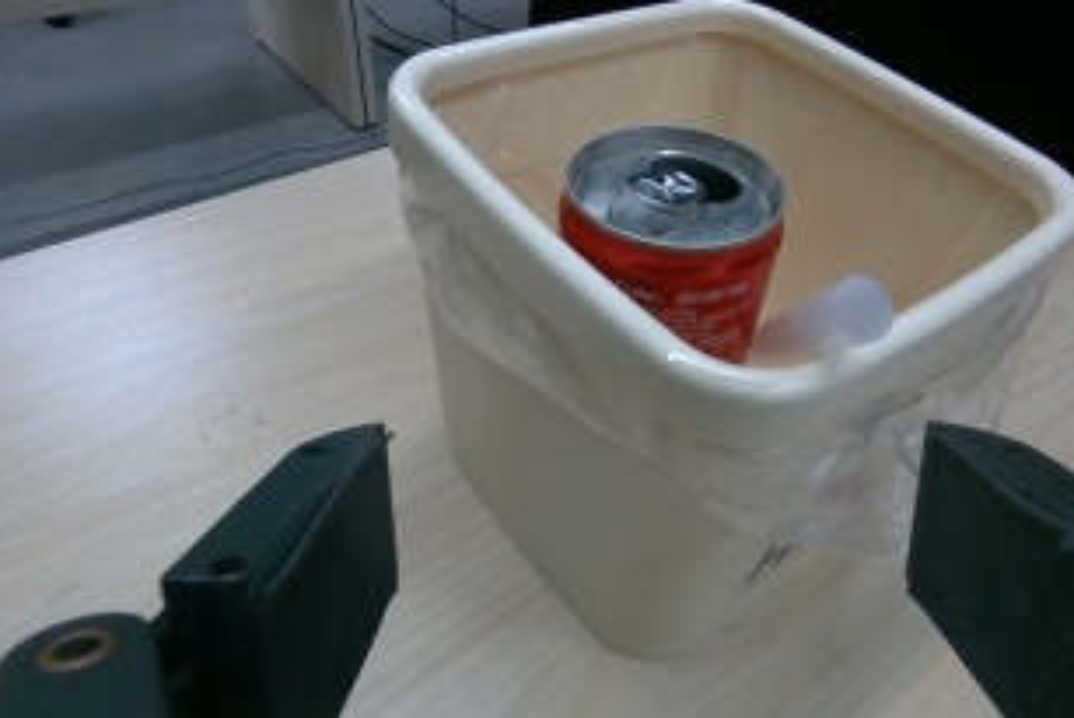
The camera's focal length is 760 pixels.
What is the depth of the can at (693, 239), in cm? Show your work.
Real size ≈ 5.3 cm
Endpoints: (562, 202), (774, 263)
Apparent size = sqrt((774 - 562)^2 + (263 - 202)^2) = 221 px
Distance = focal length * real size / apparent size = 760 * 5.3 / 221 = 18.2 cm
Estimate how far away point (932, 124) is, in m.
0.24
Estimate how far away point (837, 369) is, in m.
0.16
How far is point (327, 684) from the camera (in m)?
0.08
